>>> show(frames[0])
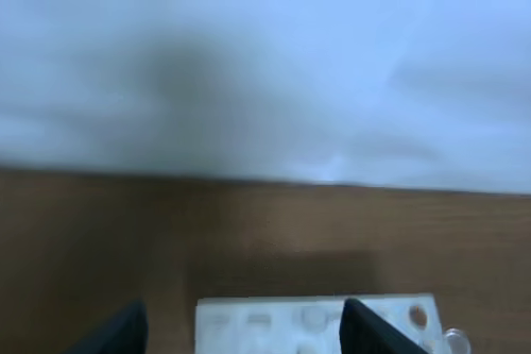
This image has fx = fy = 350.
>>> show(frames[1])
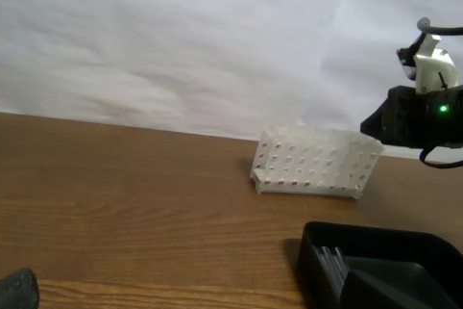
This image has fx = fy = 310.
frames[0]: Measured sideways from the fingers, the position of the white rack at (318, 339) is 47 millimeters to the right.
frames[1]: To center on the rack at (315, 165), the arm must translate right.
